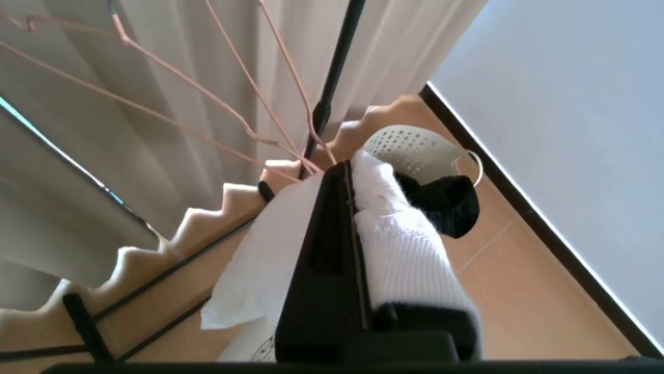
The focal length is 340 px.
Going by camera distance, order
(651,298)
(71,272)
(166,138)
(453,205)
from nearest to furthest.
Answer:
(166,138) < (71,272) < (453,205) < (651,298)

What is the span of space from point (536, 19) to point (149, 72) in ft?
4.12

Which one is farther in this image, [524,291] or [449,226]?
[524,291]

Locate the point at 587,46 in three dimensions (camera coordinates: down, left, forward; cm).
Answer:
(-46.1, -84.8, 109.2)

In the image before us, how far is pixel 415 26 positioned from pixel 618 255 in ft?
4.08

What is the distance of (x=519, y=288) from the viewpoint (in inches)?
59.06

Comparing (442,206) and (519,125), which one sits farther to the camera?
(519,125)

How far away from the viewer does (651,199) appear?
1.17m

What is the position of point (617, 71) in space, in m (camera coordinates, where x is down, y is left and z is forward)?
(-0.370, -0.921, 1.064)

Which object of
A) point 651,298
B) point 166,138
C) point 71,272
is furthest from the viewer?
point 651,298

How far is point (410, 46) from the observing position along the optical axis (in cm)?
125.2

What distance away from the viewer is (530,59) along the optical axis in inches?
49.44

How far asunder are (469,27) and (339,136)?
27.98 inches

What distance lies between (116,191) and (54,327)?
0.70 metres

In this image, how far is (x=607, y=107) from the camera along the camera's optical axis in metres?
1.14

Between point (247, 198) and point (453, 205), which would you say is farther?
point (247, 198)

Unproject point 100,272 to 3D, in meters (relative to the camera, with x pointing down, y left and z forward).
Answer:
(0.285, 0.761, 1.115)

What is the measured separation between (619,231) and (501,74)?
2.550 ft

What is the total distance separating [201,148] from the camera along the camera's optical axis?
94.0cm

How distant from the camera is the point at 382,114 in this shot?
1.71 metres

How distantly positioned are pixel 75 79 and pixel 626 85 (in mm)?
1459

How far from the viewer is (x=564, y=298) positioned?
1519mm

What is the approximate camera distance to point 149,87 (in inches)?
24.03
